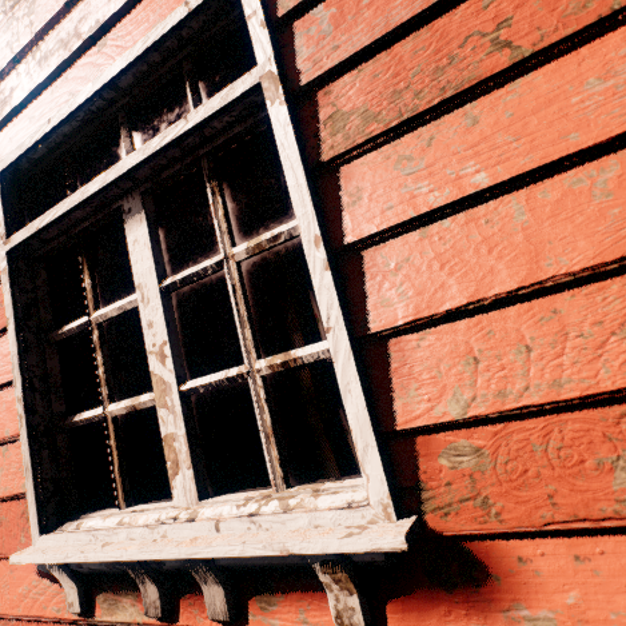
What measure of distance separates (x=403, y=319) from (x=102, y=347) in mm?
1170

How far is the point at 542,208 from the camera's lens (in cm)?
78

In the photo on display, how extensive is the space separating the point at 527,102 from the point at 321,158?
0.47 meters

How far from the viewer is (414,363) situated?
3.04 ft

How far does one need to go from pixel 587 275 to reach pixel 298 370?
789 mm

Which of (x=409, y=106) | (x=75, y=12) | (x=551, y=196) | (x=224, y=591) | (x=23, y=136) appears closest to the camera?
(x=551, y=196)

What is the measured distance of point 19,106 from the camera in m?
1.76

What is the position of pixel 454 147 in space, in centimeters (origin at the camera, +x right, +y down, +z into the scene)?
(30, -35, 86)

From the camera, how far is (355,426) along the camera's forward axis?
956mm

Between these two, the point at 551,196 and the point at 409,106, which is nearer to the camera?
the point at 551,196

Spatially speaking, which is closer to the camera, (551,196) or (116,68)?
(551,196)

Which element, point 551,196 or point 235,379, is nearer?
point 551,196

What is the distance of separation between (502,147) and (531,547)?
0.77 meters

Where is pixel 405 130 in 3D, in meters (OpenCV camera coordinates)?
(0.21, -0.41, 0.92)

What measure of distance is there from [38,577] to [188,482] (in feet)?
2.82

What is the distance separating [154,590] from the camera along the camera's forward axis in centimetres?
132

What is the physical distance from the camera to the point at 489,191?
824 millimetres

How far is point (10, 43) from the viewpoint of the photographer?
5.85 ft

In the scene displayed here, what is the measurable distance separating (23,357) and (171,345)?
28.4 inches

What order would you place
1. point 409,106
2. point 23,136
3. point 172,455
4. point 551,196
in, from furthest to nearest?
point 23,136, point 172,455, point 409,106, point 551,196

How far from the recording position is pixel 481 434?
2.83 feet

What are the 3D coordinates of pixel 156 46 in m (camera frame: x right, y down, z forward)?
(-0.48, -0.84, 1.30)

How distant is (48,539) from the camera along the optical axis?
159 cm
